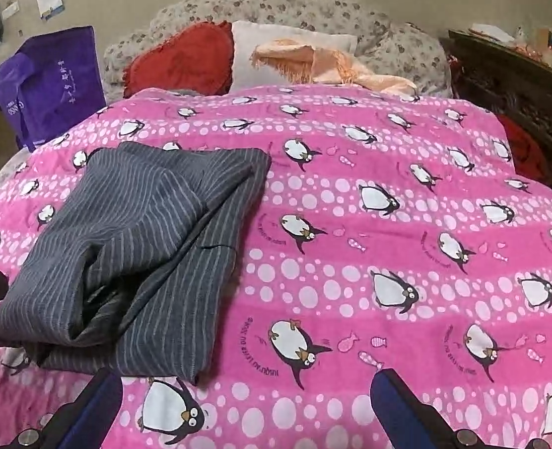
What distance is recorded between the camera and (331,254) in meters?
0.32

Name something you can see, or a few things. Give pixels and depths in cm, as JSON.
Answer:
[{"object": "garment", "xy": [134, 260], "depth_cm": 22.5}]

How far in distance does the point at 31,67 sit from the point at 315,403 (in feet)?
3.08

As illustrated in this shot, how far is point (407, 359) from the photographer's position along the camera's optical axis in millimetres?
222

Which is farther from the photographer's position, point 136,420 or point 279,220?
point 279,220

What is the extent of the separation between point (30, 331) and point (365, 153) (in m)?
0.44

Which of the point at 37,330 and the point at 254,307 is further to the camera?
the point at 254,307

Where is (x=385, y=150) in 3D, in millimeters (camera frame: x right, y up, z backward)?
(167, 117, -438)

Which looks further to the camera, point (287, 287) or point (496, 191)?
point (496, 191)

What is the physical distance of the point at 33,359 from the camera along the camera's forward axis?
197 millimetres

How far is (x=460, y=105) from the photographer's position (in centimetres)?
58.7

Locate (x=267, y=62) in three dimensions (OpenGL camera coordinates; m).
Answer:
(-0.012, 0.491, -0.833)

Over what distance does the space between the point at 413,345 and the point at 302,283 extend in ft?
0.39

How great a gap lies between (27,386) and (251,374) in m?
0.22

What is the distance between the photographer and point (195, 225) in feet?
0.89

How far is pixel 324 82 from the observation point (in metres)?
0.79

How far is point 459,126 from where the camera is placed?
54.8 centimetres

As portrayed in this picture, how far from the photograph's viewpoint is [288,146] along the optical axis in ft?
1.41
